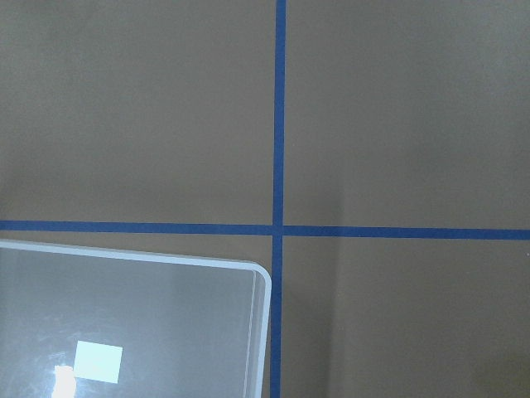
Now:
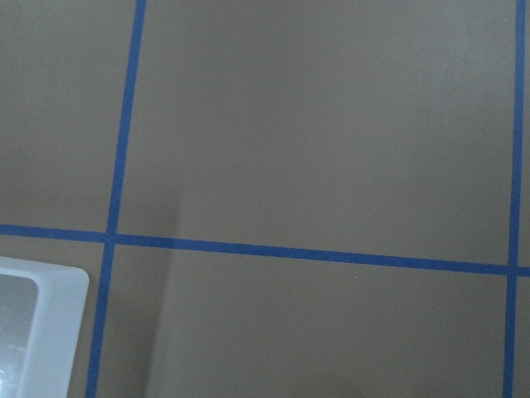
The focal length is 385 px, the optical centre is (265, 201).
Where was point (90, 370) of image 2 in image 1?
[271, 360]
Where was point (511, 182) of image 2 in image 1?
out of view
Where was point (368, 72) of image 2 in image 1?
[517, 44]
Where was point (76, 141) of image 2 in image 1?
[235, 138]
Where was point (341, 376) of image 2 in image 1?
[519, 353]
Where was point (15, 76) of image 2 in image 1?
[170, 80]
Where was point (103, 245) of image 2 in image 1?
[271, 237]
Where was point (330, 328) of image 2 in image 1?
[504, 306]
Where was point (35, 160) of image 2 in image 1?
[198, 160]
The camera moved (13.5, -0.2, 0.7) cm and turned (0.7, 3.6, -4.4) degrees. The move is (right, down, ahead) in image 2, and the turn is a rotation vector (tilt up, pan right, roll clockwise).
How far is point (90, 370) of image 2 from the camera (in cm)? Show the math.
Match in image 1: (271, 360)
Lens distortion: small
Corrected for the turn = (271, 360) rotated by (-0.7, -3.6, 4.4) degrees = (234, 365)
Disparity in x = 234 - 90 = 144 px
Pixels from centre = 234 - 265 = -31 px
Depth = (focal length * move right - pixels from centre * move ahead) / disparity = (385 * 13.5 - (-31) * 0.7) / 144 = (5197.5 - (-21.7)) / 144 = 5219.2 / 144 = 36.2 cm
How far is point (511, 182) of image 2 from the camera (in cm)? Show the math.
Match in image 1: out of view, so can't triangulate
Depth by eye ≈ 39.7 cm
